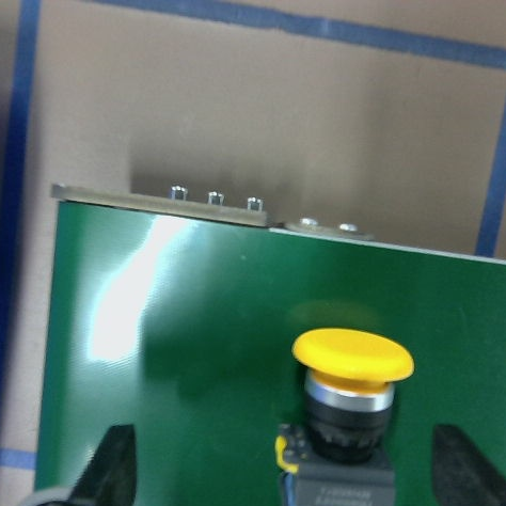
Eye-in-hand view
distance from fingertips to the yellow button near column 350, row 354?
3.6 cm.
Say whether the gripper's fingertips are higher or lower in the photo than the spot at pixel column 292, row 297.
Lower.
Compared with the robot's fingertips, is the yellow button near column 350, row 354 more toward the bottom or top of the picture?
Top.
